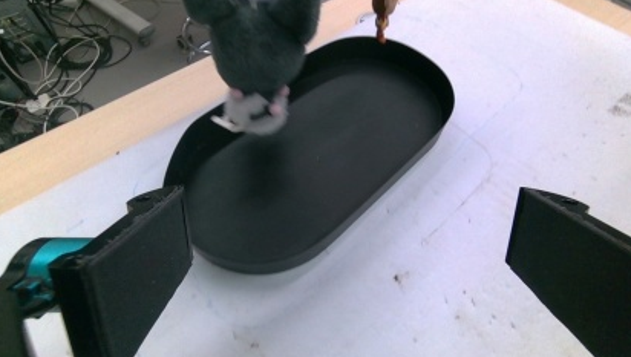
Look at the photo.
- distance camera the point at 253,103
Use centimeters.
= 25.5
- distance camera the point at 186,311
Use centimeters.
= 23.5
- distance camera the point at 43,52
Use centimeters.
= 121.9
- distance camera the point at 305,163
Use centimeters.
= 30.6
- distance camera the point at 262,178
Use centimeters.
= 29.5
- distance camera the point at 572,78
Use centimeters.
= 39.3
